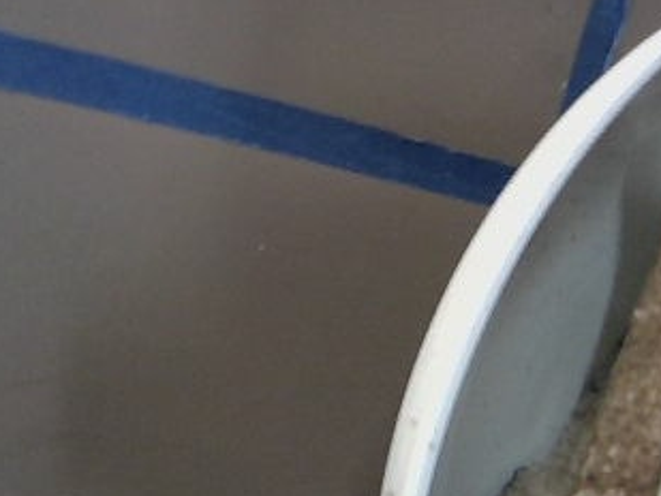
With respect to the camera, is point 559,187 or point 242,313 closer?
point 559,187

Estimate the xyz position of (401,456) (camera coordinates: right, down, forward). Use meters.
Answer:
(0.009, 0.027, 0.130)

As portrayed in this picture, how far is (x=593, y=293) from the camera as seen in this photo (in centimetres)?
16.4

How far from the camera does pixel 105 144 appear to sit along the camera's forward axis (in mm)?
202

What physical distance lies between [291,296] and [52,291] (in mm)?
52

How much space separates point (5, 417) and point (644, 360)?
129 millimetres

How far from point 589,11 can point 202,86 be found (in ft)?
0.316

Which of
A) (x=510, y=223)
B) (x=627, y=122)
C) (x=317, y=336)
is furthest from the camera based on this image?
(x=317, y=336)

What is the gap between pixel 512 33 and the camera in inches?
9.08

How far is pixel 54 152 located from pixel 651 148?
0.114 metres

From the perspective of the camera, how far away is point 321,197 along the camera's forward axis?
0.725 ft

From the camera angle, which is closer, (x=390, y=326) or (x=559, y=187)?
(x=559, y=187)

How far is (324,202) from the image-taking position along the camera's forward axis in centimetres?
22.1

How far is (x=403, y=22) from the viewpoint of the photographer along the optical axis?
220mm

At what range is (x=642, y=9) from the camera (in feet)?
0.795

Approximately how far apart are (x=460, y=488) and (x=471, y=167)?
0.321 ft

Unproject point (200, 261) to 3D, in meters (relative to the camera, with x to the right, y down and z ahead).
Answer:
(-0.028, 0.003, 0.213)

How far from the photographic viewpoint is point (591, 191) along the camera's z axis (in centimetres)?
15.7

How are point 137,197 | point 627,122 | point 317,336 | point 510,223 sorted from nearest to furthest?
point 510,223 < point 627,122 < point 137,197 < point 317,336

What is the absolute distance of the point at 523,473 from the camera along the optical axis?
0.526ft

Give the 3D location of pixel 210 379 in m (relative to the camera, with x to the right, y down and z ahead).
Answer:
(-0.027, 0.029, 0.219)

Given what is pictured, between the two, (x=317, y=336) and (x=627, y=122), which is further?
(x=317, y=336)
